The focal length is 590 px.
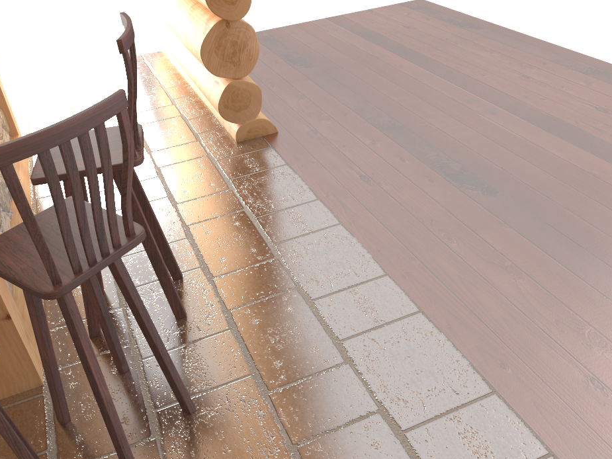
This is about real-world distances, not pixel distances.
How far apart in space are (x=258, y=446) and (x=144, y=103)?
3.68 m

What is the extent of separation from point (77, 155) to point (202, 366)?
1.02m

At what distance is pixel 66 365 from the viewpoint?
8.44 feet

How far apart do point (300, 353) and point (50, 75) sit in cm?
474

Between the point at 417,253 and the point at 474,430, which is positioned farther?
the point at 417,253

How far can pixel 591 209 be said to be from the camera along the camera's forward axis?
128 inches

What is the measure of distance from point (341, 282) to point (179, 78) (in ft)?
11.2

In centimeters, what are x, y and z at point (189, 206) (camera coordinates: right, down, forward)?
(-72, -14, 360)

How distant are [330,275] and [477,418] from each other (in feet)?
3.37

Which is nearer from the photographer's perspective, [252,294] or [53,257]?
[53,257]

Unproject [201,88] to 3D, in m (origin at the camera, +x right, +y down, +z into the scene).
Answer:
(-0.80, -1.08, 4.44)

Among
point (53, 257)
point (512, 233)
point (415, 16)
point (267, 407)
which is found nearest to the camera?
point (53, 257)

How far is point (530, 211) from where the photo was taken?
3.28 m

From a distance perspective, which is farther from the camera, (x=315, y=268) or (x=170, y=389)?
(x=315, y=268)

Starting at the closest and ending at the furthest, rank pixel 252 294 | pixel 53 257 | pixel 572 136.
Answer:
pixel 53 257
pixel 252 294
pixel 572 136

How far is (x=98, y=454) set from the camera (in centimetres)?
218

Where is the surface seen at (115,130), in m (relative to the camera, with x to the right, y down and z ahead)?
(-0.82, -0.43, 2.52)

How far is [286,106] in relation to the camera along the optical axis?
4.77m

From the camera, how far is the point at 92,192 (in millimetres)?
1595

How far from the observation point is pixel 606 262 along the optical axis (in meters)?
2.88

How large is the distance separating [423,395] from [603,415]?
2.11ft

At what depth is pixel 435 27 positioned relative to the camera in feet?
20.4

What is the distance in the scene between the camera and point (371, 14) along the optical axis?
682cm
